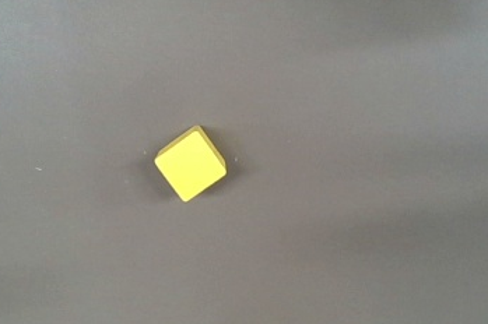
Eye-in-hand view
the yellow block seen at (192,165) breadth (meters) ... 0.052
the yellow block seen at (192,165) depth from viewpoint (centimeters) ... 49.0
